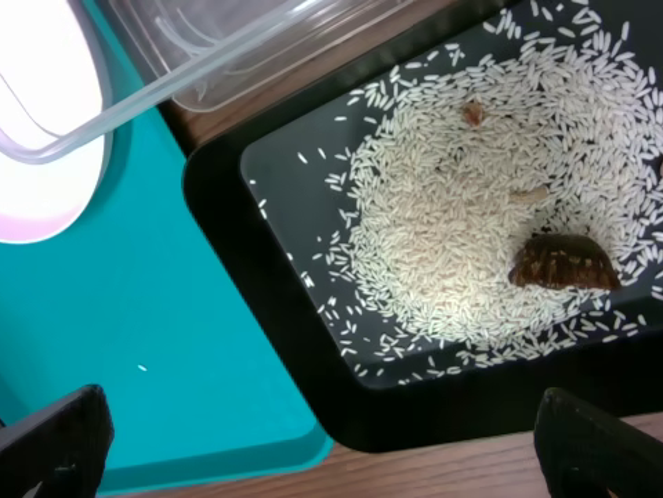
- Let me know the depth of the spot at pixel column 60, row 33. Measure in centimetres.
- The depth is 22.6 centimetres.
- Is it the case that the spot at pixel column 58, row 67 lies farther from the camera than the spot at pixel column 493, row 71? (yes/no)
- yes
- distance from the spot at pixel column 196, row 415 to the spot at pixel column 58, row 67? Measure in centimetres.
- Just about 24.7 centimetres.
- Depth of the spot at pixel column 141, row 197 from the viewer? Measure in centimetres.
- It's about 26.1 centimetres away.
